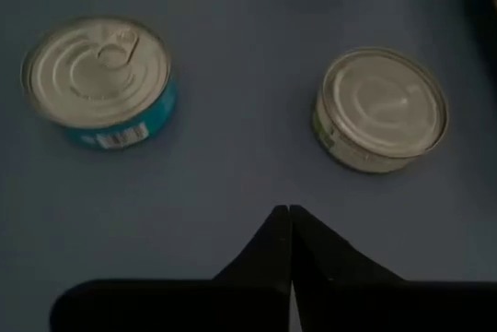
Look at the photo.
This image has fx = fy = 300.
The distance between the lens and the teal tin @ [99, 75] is 182 millimetres.
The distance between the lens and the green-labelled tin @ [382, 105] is 195 millimetres.
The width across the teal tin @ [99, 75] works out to 81 millimetres.
